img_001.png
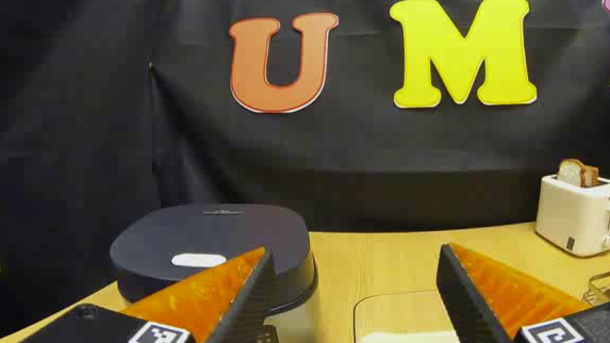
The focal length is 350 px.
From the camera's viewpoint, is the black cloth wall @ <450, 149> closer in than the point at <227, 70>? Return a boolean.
true
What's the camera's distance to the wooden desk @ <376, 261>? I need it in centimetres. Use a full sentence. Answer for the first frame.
The estimated depth of the wooden desk @ <376, 261> from the camera is 60.3 cm.
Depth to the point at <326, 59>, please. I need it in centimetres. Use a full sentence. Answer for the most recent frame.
Measured from the camera, the point at <326, 59> is 72.3 cm away.
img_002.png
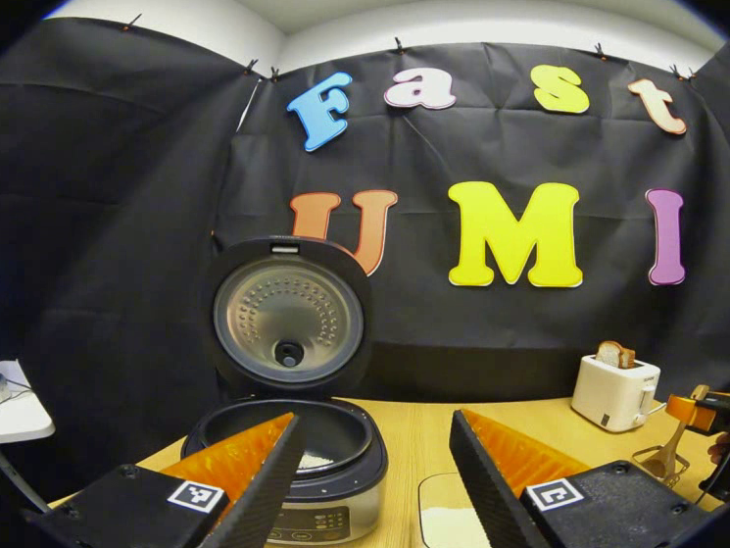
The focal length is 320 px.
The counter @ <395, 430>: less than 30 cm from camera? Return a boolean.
false
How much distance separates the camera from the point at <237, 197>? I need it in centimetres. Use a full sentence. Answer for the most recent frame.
The distance from the camera to the point at <237, 197> is 88.0 cm.
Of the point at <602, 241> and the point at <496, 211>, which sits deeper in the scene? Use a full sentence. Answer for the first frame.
Of the point at <602, 241> and the point at <496, 211>, the more distant from the viewpoint is the point at <496, 211>.
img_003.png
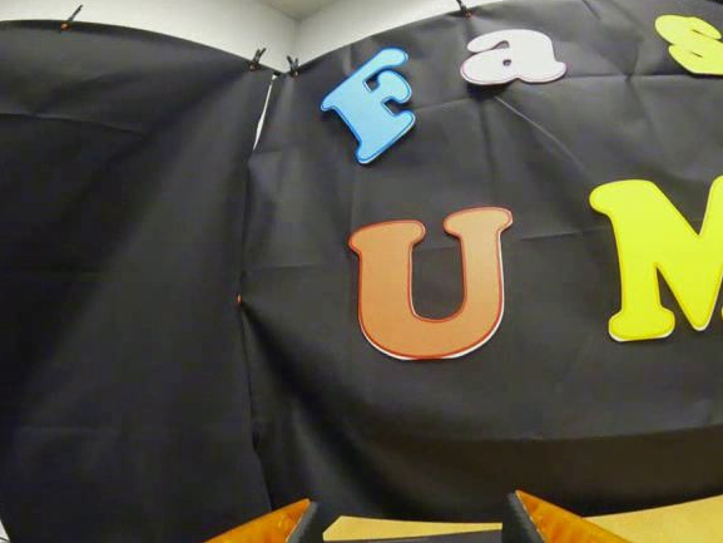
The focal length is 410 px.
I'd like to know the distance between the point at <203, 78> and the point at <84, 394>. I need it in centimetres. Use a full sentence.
The direct distance between the point at <203, 78> and the point at <84, 394> works out to 88.5 cm.
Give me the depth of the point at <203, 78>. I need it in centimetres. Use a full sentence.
The distance between the lens and the point at <203, 78> is 89.0 cm.
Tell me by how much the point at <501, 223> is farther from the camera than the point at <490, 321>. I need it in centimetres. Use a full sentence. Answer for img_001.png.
Relative to the point at <490, 321>, the point at <501, 223> is further back by 59.7 cm.
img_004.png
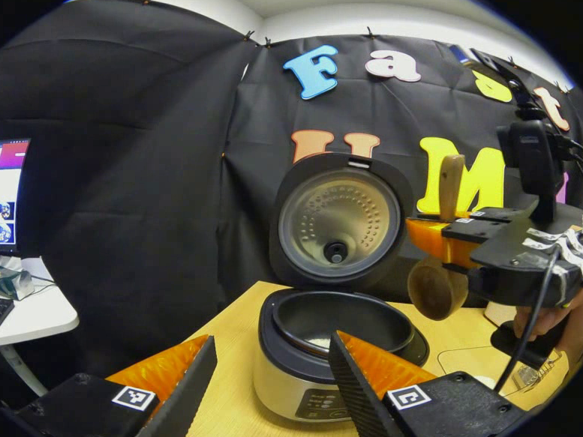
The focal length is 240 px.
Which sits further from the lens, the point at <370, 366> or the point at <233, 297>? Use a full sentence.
Between the point at <233, 297> and the point at <370, 366>, the more distant from the lens is the point at <233, 297>.
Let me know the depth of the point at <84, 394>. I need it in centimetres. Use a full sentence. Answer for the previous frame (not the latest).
The point at <84, 394> lies at roughly 55.6 cm from the camera.
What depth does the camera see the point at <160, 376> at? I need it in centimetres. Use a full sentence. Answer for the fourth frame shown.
The camera is separated from the point at <160, 376> by 7.3 cm.
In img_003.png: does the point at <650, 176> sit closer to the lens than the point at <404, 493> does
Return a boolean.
true
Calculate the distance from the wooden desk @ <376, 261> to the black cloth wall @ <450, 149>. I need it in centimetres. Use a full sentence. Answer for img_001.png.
The actual distance between the wooden desk @ <376, 261> and the black cloth wall @ <450, 149> is close to 30.5 cm.
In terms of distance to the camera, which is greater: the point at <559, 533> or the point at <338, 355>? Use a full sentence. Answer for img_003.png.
Between the point at <559, 533> and the point at <338, 355>, the more distant from the lens is the point at <338, 355>.
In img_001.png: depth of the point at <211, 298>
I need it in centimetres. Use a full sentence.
The camera sees the point at <211, 298> at a depth of 11.1 cm.
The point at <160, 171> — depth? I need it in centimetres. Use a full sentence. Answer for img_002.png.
The point at <160, 171> appears at a camera distance of 72.7 cm.
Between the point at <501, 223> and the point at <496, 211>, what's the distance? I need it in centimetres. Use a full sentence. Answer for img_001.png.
The real-world distance between the point at <501, 223> and the point at <496, 211> is approximately 4.1 cm.
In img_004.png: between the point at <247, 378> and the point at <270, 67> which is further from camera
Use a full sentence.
As for the point at <247, 378> and the point at <270, 67>, the farther away is the point at <270, 67>.
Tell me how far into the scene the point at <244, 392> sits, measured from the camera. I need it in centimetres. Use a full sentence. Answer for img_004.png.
The point at <244, 392> has a depth from the camera of 23.8 cm.
